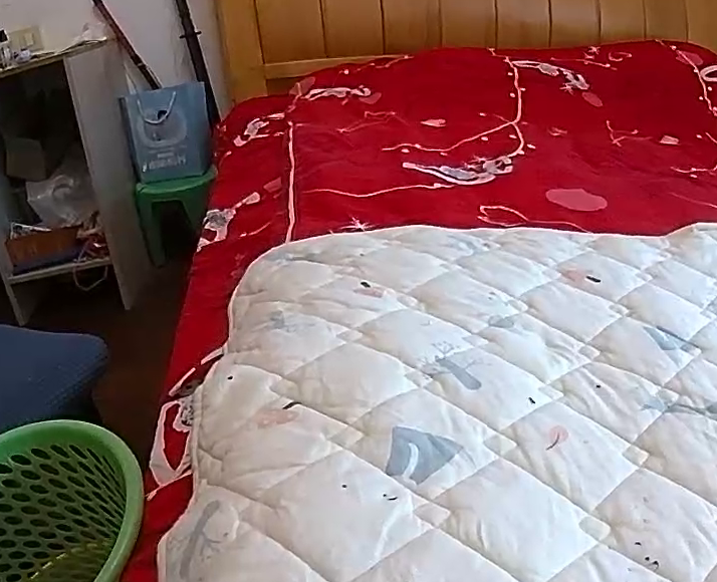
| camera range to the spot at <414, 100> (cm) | 139.5 |
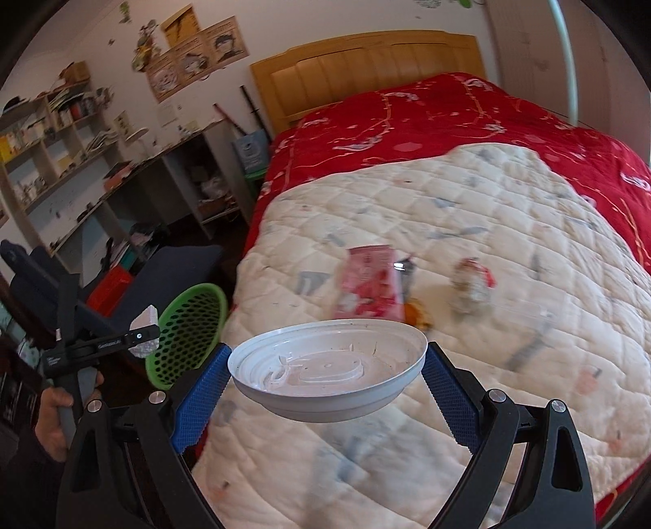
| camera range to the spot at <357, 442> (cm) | 17.6 |
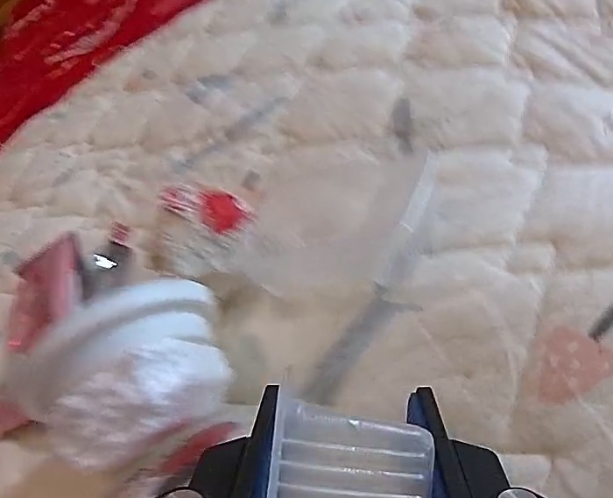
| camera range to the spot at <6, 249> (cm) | 39.3 |
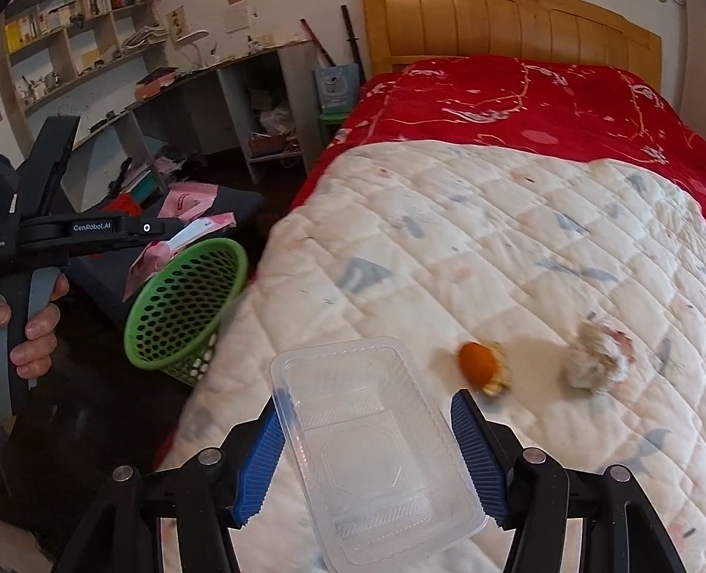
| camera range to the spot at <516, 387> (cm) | 20.5 |
